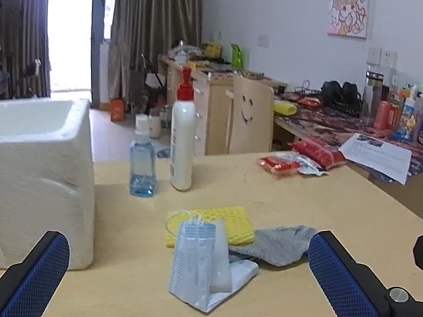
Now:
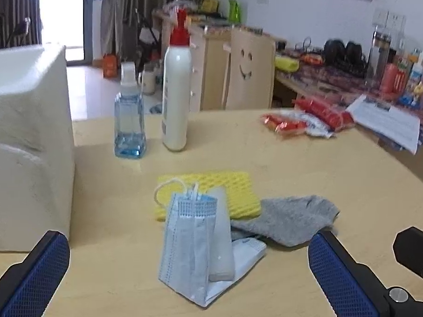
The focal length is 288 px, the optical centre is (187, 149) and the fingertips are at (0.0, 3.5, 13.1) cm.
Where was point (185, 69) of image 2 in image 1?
[190, 121]
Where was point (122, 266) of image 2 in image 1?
[138, 281]
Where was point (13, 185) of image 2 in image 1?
[53, 212]
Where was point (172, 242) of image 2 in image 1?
[180, 260]
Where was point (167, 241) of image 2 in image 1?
[176, 260]
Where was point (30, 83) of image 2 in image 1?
[70, 132]
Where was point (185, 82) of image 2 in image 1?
[191, 130]
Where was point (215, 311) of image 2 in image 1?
[216, 316]
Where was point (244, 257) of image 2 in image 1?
[240, 274]
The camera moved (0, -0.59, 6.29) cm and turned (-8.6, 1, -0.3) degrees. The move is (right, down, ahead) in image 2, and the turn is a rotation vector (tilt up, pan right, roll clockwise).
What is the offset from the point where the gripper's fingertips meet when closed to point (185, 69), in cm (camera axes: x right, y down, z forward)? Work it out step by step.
Same point in image 1: (190, 121)
Lens distortion: small
Without the rotation = (190, 121) rotated by (8.6, -1, 0.3) degrees = (185, 76)
Disparity in y = 76 - 69 = 7 px, too small to triangulate
Estimated depth: about 36.0 cm
Right of the camera: about -0.3 cm
Down from the camera: about -10.3 cm
From the fingertips = (right, down, depth) - fingertips = (-0.3, -10.3, 36.0) - (0.0, 3.5, 13.1) = (-0.3, -13.8, 22.9) cm
Would the fingertips close on that exact spot? no
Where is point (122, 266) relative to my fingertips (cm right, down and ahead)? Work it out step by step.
Same point in image 1: (138, 281)
Lens distortion: too large to triangulate
Estimated depth: about 23.7 cm
Right of the camera: about -5.8 cm
Down from the camera: about 10.4 cm
From the fingertips = (right, down, depth) - fingertips = (-5.8, 10.4, 23.7) - (0.0, 3.5, 13.1) = (-5.8, 6.9, 10.6) cm
Would the fingertips close on that exact spot? no
